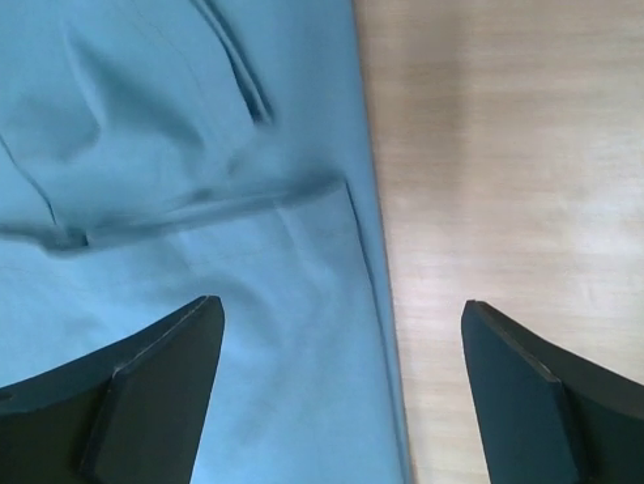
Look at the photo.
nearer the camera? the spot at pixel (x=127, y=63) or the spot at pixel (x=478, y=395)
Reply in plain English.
Closer: the spot at pixel (x=478, y=395)

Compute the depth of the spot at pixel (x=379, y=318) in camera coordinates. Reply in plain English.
Approximately 238 mm.

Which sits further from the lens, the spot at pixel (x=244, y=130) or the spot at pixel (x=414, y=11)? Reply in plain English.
My answer is the spot at pixel (x=244, y=130).

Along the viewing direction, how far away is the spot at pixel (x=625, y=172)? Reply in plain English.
Maybe 189 mm.

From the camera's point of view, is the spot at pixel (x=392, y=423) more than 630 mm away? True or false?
False.

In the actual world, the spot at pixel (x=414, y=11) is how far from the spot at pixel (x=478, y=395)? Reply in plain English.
140 mm or so.

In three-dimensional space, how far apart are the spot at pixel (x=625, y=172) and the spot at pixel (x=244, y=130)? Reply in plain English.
Roughly 154 mm in a straight line.

